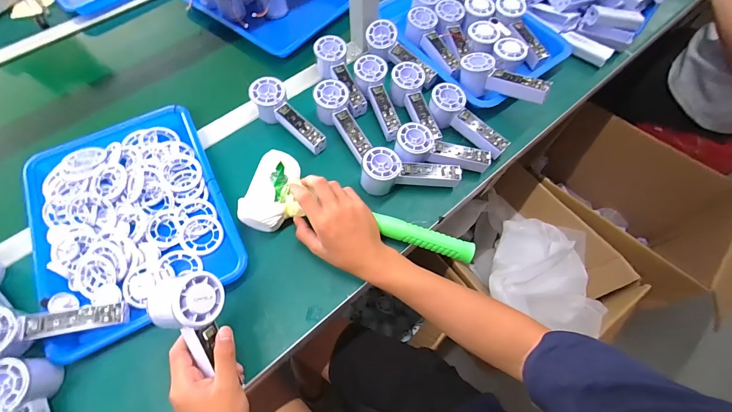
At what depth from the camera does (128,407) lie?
1.360 ft

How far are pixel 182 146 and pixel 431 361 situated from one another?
0.62 meters

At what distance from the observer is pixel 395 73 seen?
1.814ft

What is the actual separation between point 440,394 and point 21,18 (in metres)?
1.22

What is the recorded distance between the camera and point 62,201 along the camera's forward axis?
483 mm

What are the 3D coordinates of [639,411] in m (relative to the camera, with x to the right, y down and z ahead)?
(0.186, 0.139, 0.220)

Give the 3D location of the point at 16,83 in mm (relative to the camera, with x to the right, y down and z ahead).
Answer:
(-881, -310, 818)

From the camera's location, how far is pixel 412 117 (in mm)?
555

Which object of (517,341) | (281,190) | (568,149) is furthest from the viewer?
(568,149)

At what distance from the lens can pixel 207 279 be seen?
1.183 ft

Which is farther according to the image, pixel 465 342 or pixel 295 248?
pixel 295 248

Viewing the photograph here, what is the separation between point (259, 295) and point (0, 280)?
363 mm

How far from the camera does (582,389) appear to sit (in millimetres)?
271

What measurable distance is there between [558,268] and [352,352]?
0.55 m

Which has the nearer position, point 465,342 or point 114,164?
point 465,342

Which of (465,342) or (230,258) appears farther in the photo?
(230,258)

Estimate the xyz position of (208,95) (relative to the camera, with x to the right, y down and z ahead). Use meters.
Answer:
(-0.375, -0.264, 0.771)

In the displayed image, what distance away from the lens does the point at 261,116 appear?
57.2cm

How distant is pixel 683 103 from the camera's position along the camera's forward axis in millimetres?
917

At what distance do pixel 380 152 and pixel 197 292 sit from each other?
0.30 meters

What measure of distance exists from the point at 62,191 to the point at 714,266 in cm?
153.3

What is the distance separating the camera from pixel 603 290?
86.1cm

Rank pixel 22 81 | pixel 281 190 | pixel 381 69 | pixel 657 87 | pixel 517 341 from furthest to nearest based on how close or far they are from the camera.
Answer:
pixel 657 87 → pixel 22 81 → pixel 381 69 → pixel 281 190 → pixel 517 341
